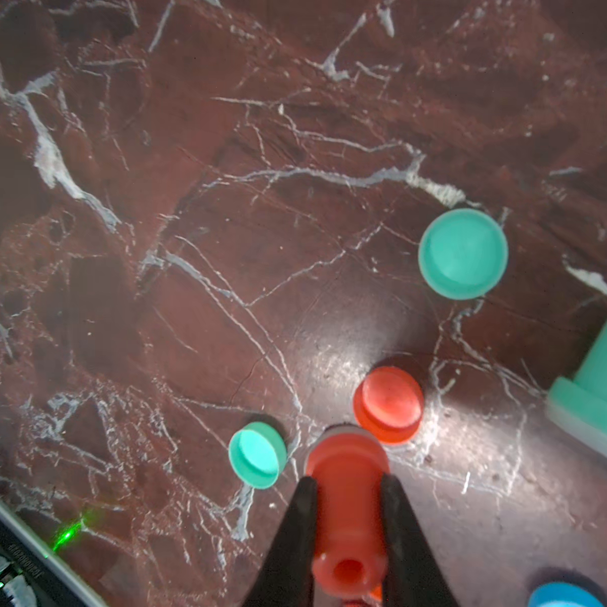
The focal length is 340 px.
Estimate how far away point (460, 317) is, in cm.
11.9
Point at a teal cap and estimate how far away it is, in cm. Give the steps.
Position in the image: (463, 249)
Edge pixels: (419, 254), (508, 254)
Apparent size = 508 - 419 = 89 px
Actual size ≈ 2.7 cm
Depth = focal length × actual size / apparent size = 340 × 2.7 / 89 = 10.3 cm
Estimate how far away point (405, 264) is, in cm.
12.2
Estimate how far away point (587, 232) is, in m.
0.10
